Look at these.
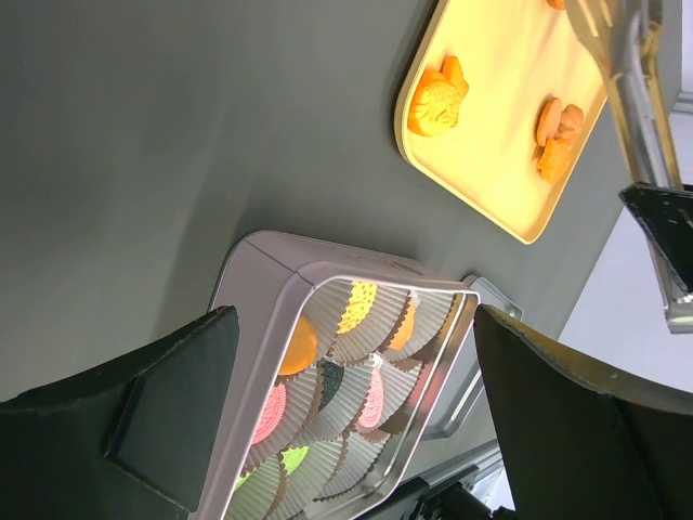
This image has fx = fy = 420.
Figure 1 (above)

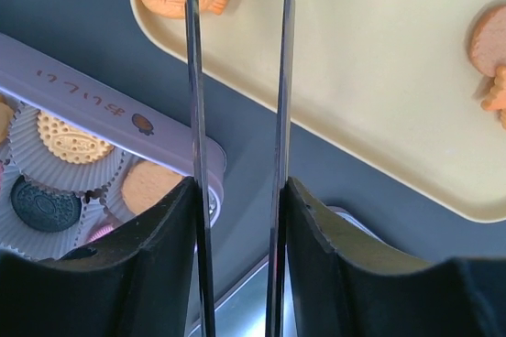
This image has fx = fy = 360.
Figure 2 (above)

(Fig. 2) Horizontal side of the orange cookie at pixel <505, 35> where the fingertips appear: left
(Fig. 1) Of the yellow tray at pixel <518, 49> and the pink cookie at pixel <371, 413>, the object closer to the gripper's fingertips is the pink cookie.
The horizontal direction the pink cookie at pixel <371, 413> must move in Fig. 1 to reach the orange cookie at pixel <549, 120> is right.
